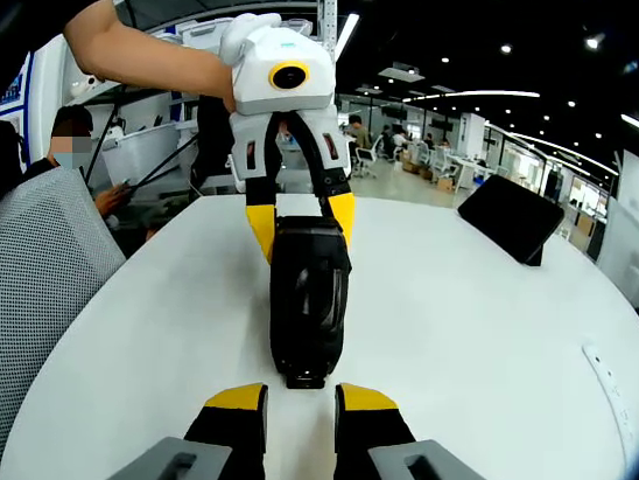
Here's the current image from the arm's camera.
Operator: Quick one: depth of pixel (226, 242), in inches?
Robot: 13.0 inches
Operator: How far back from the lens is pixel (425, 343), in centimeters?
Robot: 18.5 centimeters
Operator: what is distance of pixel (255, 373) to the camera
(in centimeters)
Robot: 15.0 centimeters
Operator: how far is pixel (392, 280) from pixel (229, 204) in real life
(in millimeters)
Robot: 365 millimeters
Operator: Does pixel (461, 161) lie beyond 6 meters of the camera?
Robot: Nope
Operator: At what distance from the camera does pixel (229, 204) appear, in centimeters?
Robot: 48.6 centimeters
